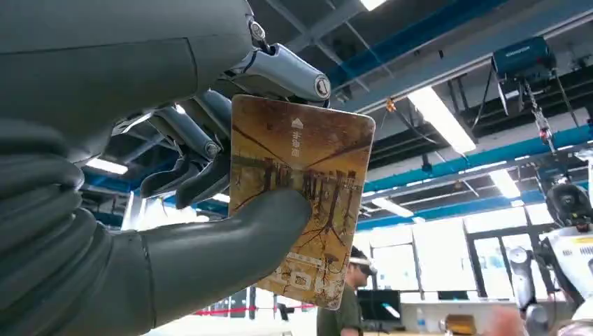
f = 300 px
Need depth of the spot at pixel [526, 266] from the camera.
139.6 centimeters
